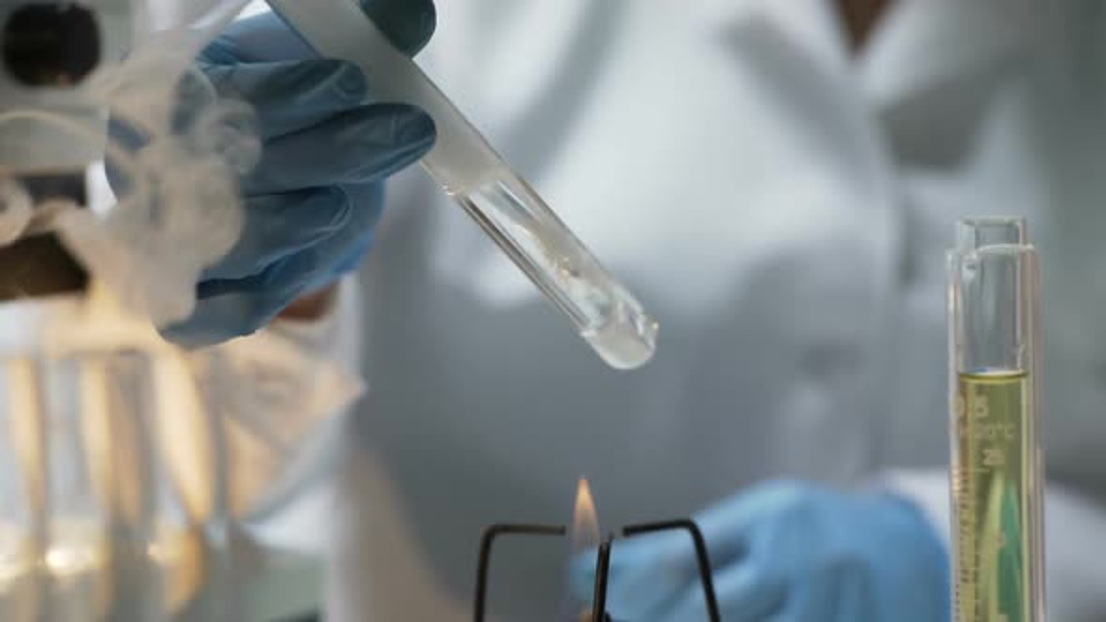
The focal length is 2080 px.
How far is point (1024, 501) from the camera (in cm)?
68.5
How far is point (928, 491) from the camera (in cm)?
94.1
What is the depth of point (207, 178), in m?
0.726
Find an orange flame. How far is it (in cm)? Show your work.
Position in the image: (585, 519)
Endpoints: (583, 478), (585, 549)
Size in pixels = √((585 − 583)² + (549 − 478)²) = 71 px
Real size ≈ 2.3 cm
Distance = focal length × real size ÷ size in pixels = 2080 × 2.3 ÷ 71 = 67.4 cm
